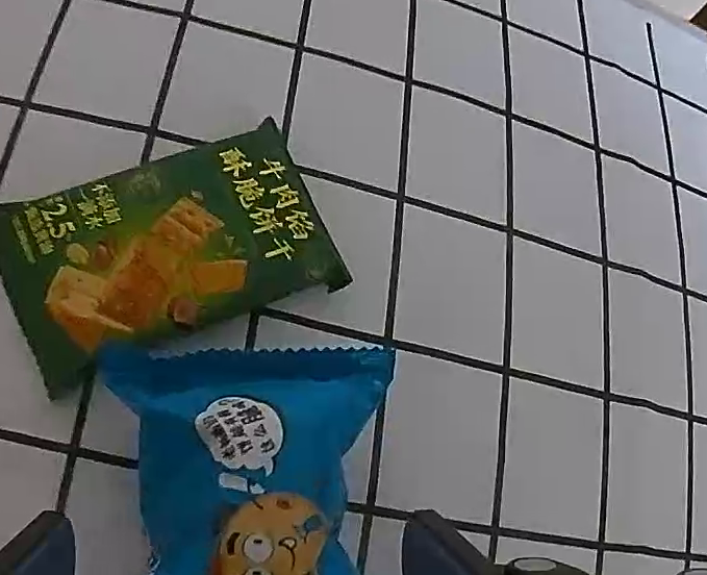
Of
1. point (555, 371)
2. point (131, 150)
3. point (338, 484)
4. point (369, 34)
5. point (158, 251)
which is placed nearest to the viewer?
point (338, 484)

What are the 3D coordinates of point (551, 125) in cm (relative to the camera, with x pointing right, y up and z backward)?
(7.2, 5.8, -27.0)

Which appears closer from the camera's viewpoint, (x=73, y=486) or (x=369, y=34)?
(x=73, y=486)

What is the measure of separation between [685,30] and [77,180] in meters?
0.28

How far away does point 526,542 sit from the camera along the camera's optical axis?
0.21m

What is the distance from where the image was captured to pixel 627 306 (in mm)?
251

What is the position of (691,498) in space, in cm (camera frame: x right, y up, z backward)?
(11.3, -6.6, -23.2)

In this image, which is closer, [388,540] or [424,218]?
[388,540]

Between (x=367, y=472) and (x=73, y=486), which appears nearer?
(x=73, y=486)

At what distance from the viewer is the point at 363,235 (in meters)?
0.22

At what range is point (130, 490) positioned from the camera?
17.5 cm

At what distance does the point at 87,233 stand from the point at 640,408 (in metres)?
0.17

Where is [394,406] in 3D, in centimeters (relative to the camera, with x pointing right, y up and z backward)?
(1.1, -3.2, -20.7)

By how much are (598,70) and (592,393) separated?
13.4 cm

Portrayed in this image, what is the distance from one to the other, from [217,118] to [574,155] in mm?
126

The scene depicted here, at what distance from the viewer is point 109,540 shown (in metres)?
0.17

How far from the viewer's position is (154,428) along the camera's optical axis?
15.7 cm

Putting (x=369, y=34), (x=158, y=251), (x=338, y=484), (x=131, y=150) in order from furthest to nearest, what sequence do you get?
(x=369, y=34)
(x=131, y=150)
(x=158, y=251)
(x=338, y=484)

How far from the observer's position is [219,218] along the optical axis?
0.20 metres

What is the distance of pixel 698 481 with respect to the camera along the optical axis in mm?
236

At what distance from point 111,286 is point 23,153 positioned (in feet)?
0.17

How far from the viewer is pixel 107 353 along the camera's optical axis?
0.17 metres

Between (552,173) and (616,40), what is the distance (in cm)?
9.1
